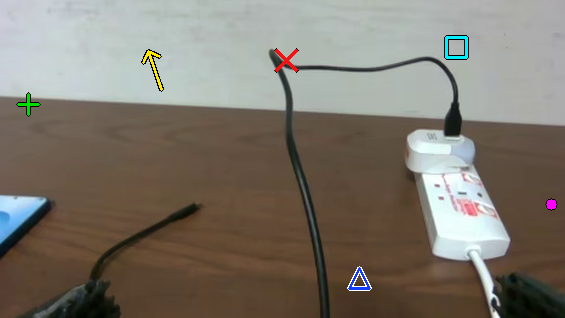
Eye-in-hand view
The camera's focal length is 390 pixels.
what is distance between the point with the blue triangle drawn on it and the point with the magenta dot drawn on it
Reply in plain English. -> The estimated distance from the point with the magenta dot drawn on it to the point with the blue triangle drawn on it is 23.7 cm.
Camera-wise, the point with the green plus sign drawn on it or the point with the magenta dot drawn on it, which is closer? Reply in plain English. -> Weighing the point with the green plus sign drawn on it against the point with the magenta dot drawn on it for camera distance, the nearer is the point with the magenta dot drawn on it.
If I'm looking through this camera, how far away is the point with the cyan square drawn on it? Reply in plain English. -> The camera depth at the point with the cyan square drawn on it is 55.0 cm.
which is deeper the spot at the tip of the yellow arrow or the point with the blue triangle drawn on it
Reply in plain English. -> Of the spot at the tip of the yellow arrow and the point with the blue triangle drawn on it, the one with the larger depth is the spot at the tip of the yellow arrow.
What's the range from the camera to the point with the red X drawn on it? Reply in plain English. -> From the viewpoint of this photo, the point with the red X drawn on it is 58.6 cm away.
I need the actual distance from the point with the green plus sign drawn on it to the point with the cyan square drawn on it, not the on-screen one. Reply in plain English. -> A string stretched from the point with the green plus sign drawn on it to the point with the cyan square drawn on it would measure 68.1 cm.
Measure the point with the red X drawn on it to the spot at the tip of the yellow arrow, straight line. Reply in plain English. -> Taking depth into account, the point with the red X drawn on it and the spot at the tip of the yellow arrow are 21.1 cm apart.
